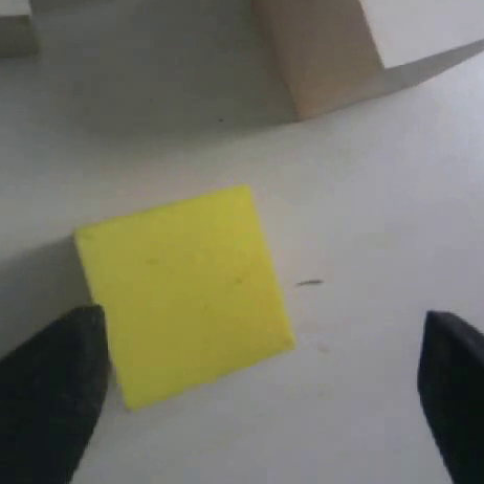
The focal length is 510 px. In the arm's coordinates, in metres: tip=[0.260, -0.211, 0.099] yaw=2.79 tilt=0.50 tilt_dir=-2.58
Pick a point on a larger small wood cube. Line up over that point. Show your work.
Larger small wood cube: at (354, 41)
Going straight down, the gripper lands at: (218, 309)
Gap right in the image: about 0.051 m
Gap up in the image: about 0.096 m
Image right, in the arm's axes = (cos(yaw), sin(yaw)) = (cos(2.79), sin(2.79)) = (-0.939, 0.344)
Image up, in the arm's axes = (-sin(yaw), cos(yaw)) = (-0.344, -0.939)
Move = gap right * image right + gap up * image up = 0.051 * (-0.939, 0.344) + 0.096 * (-0.344, -0.939) = (-0.081, -0.073) m
Target = tip + move = (0.260, -0.211) + (-0.081, -0.073) = (0.179, -0.284) m
Length of the move = sqrt((-0.081)^2 + (-0.073)^2) = 0.109 m
Lined up to begin with (within 0.02 m)? 0.109 >= 0.02, so no
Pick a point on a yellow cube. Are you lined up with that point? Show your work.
Yellow cube: at (179, 273)
Going straight down, the gripper lands at: (218, 309)
Gap right in the image: about -0.013 m
Gap up in the image: about 0.012 m
Image right, in the arm's axes = (cos(yaw), sin(yaw)) = (cos(2.79), sin(2.79)) = (-0.939, 0.344)
Image up, in the arm's axes = (-sin(yaw), cos(yaw)) = (-0.344, -0.939)
Move = gap right * image right + gap up * image up = -0.013 * (-0.939, 0.344) + 0.012 * (-0.344, -0.939) = (0.008, -0.016) m
Target = tip + move = (0.260, -0.211) + (0.008, -0.016) = (0.268, -0.227) m
Length of the move = sqrt(0.008^2 + (-0.016)^2) = 0.018 m
Lined up (within 0.02 m)? 0.018 < 0.02, so yes
